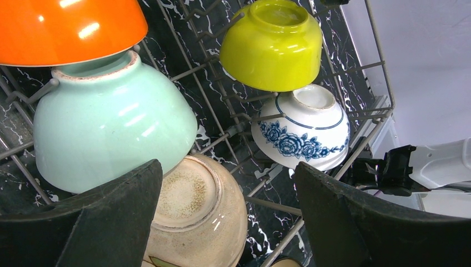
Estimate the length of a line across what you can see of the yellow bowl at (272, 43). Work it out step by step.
Real size ≈ 9.8 cm
Opposite edges: (223, 40), (321, 49)
Size in the image = √((321 − 223)² + (49 − 40)²) = 98 px
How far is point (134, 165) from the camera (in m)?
0.15
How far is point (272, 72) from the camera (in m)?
0.23
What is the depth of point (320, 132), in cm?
24.1
